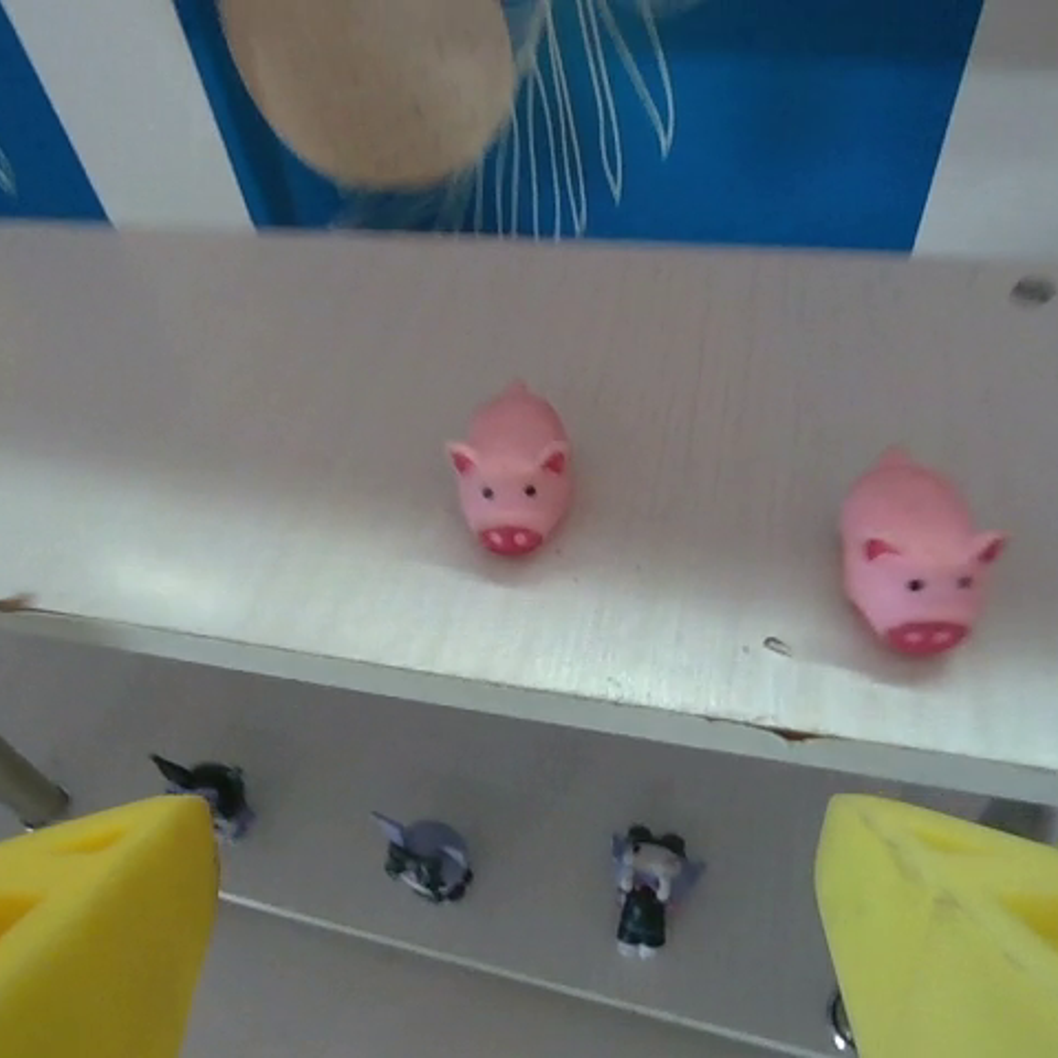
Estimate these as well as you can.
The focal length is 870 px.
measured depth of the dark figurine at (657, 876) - 42.1 cm
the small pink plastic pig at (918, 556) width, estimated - 4.1 cm
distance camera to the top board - 28.9 cm
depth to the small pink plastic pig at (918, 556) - 19.6 cm
